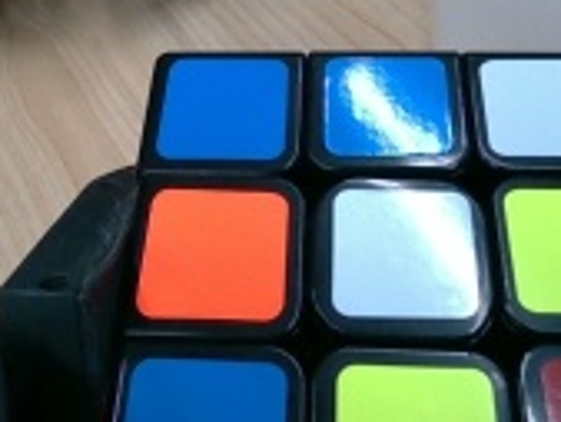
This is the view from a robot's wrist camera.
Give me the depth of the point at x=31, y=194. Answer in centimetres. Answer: Around 27.0 cm.
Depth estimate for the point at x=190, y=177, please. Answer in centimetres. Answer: Around 8.5 cm.
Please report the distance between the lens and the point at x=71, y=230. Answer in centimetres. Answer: Around 8.2 cm.
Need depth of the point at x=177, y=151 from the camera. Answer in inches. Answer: Around 3.5 in.
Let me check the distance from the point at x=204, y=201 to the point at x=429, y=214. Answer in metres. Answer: Around 0.026 m.
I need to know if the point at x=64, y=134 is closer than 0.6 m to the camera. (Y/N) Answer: Y.
